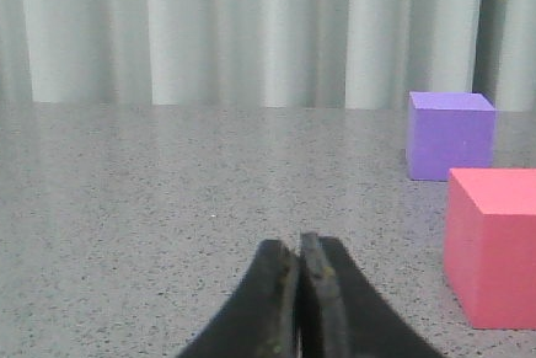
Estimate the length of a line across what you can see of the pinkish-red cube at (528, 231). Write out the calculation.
Actual size ≈ 8.3 cm
Edges: (526, 327), (530, 169)
Apparent size = √((530 - 526)² + (327 - 169)²) = 158 px
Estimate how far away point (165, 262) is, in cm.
35.2
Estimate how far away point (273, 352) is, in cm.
7.7
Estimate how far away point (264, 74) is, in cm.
71.7
